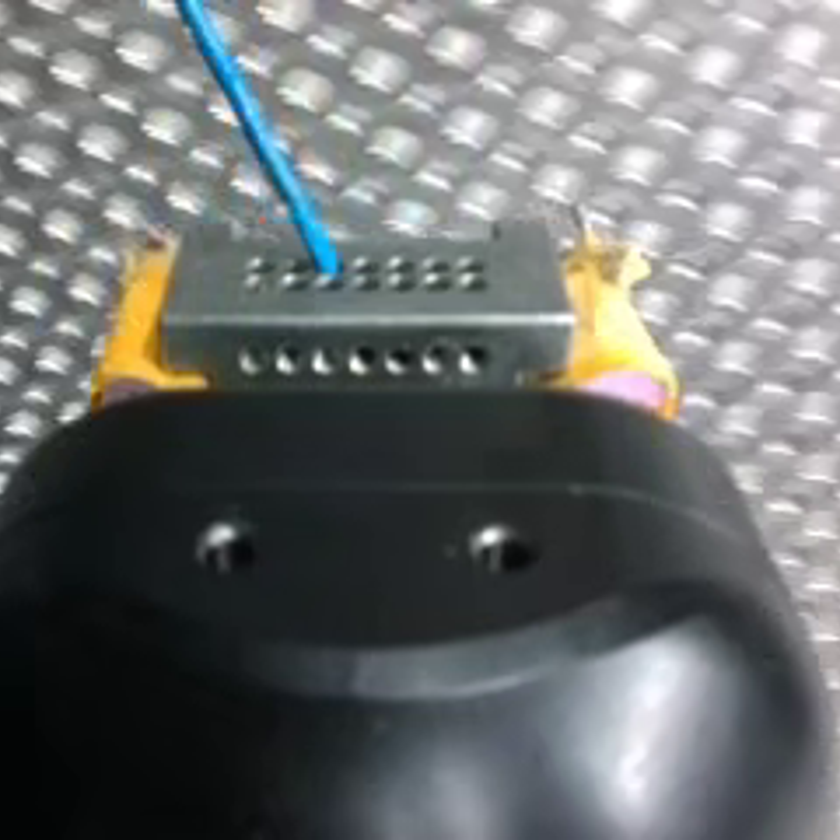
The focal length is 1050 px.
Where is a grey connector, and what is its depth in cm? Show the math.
Position in the image: (358, 316)
Opposite edges: (162, 310), (564, 303)
Span in the image = sqrt((564 - 162)^2 + (310 - 303)^2) = 402 px
Real span: about 4.6 cm
Depth = focal length * real span / span in the image = 1050 * 4.6 / 402 = 12.0 cm
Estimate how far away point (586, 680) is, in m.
0.07
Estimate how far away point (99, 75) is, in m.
0.29
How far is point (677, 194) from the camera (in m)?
0.28
